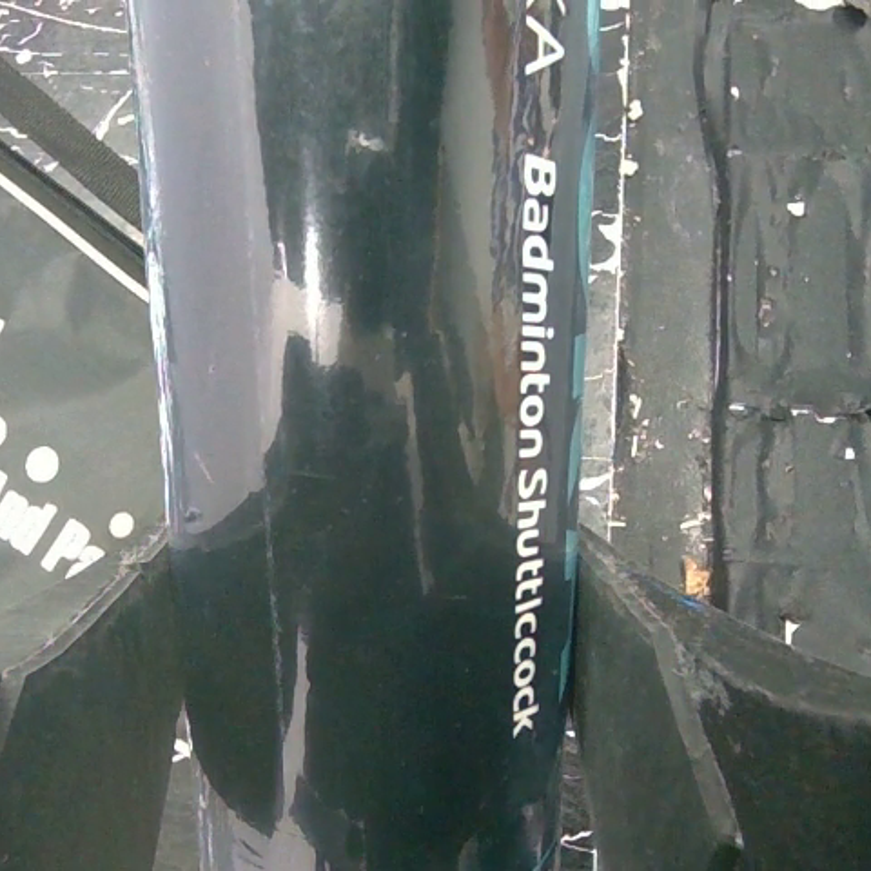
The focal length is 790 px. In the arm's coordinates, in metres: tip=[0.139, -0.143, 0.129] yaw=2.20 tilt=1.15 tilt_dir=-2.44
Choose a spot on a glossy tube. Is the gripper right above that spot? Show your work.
Glossy tube: pixel (367, 126)
Spot straight below the gripper: (376, 536)
Offset right in the picture: about 0.010 m
Offset up in the picture: about 0.036 m
Picture right, in the arm's axes = (cos(yaw), sin(yaw)) = (cos(2.20), sin(2.20)) = (-0.589, 0.808)
Picture up, in the arm's axes = (-sin(yaw), cos(yaw)) = (-0.808, -0.589)
Move = offset right * picture right + offset up * picture up = 0.010 * (-0.589, 0.808) + 0.036 * (-0.808, -0.589) = (-0.035, -0.013) m
Goal = tip + move = (0.139, -0.143) + (-0.035, -0.013) = (0.104, -0.156) m
Distance to move = sqrt((-0.035)^2 + (-0.013)^2) = 0.037 m
Lined up (within 0.02 m)? 0.037 >= 0.02, so no
